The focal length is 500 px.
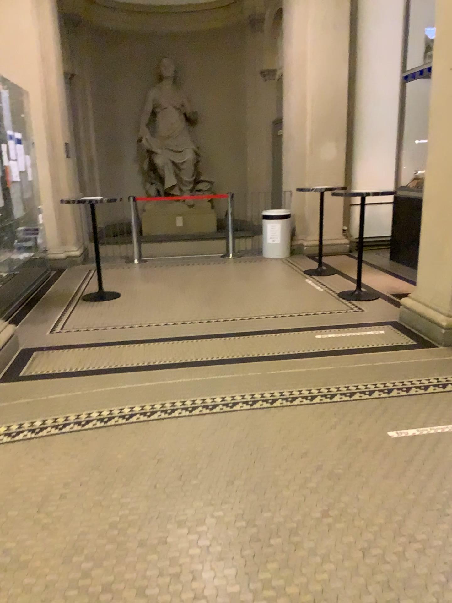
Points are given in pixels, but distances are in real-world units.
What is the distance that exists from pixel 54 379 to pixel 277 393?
1.53m

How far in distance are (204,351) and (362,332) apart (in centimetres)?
134

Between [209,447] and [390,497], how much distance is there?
0.89 metres

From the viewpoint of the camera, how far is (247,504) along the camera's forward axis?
6.94 feet

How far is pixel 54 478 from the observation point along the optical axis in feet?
7.67

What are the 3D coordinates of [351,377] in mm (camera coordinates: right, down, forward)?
(840, 548, 3338)

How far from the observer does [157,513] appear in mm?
2072

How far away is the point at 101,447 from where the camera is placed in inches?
102

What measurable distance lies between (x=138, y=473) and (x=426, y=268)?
113 inches

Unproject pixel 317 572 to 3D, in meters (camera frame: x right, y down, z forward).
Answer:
(0.33, 0.98, 1.76)

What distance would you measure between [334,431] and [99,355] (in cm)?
196

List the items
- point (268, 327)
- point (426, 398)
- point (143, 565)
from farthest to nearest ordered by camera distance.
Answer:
1. point (268, 327)
2. point (426, 398)
3. point (143, 565)

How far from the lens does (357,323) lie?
4.38m

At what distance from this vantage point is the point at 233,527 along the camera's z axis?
198 centimetres

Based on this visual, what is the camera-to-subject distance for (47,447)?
2592mm

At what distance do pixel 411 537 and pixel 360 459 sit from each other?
0.53 m

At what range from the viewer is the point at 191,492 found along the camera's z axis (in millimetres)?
2199

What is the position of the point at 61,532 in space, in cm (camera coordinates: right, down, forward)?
(-65, 94, 198)

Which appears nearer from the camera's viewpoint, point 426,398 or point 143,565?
point 143,565

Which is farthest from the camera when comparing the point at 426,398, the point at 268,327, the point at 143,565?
the point at 268,327

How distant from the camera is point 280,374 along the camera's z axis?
342 centimetres
